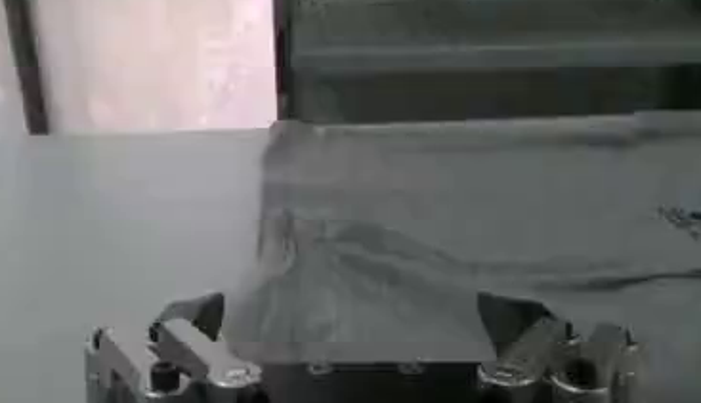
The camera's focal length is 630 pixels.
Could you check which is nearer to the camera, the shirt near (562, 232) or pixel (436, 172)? the shirt near (562, 232)
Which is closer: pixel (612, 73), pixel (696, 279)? pixel (696, 279)
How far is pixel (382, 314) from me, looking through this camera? 31.5 cm
